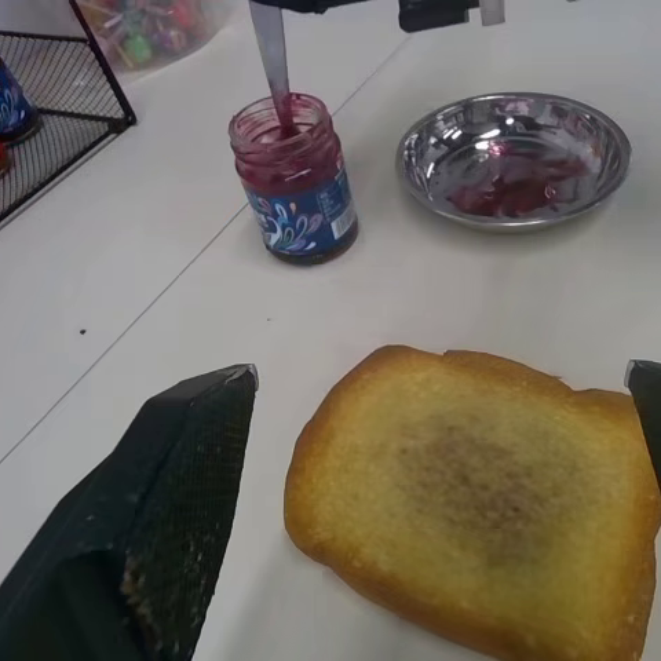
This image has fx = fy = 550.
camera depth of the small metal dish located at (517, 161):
35.6 centimeters.
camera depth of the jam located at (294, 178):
27.4 centimeters.
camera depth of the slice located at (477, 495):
20.4 centimeters.
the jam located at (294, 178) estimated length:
7.7 centimeters.
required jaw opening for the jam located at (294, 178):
5.3 centimeters.
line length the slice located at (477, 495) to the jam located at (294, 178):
17.6 centimeters.
